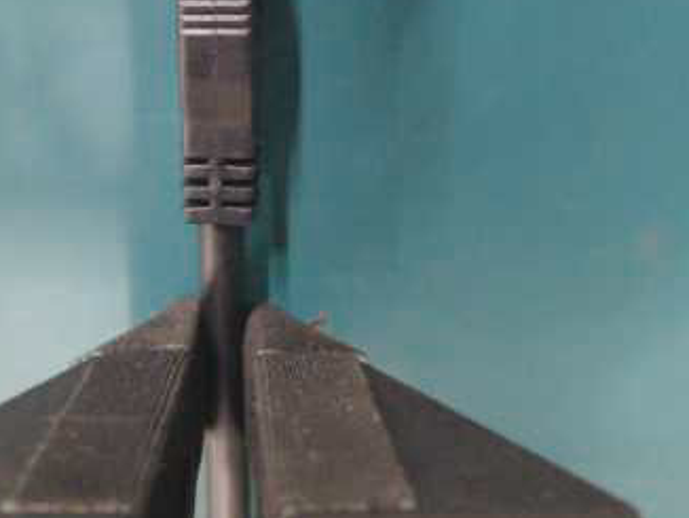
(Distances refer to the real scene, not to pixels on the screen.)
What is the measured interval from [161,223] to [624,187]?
5.5cm

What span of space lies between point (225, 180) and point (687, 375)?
0.072 meters

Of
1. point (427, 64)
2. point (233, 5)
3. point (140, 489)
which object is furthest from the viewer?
point (427, 64)

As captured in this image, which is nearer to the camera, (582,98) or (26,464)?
(26,464)

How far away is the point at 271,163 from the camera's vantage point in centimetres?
15.8

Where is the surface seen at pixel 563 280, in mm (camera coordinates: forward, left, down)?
(170, -27, 3)

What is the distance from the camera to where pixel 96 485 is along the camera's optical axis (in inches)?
3.83

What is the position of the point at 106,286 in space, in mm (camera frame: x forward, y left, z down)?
(162, 28, 3)

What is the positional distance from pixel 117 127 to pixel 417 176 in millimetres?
35

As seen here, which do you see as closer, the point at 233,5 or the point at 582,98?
the point at 233,5

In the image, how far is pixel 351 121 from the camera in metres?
0.158

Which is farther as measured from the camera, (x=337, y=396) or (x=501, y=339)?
(x=501, y=339)

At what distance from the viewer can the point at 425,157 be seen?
0.161 metres

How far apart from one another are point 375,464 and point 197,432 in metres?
0.050

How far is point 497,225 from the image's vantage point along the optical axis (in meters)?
0.166

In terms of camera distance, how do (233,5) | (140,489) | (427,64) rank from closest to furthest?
(140,489), (233,5), (427,64)

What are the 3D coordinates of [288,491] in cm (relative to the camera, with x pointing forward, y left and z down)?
(10.1, 0.4, 1.7)

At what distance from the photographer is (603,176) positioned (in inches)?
6.51

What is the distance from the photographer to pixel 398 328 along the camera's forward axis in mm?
169

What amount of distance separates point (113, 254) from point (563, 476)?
0.076 meters

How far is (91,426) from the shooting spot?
109mm

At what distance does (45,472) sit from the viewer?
0.099 metres

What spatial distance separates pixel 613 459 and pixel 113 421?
90mm
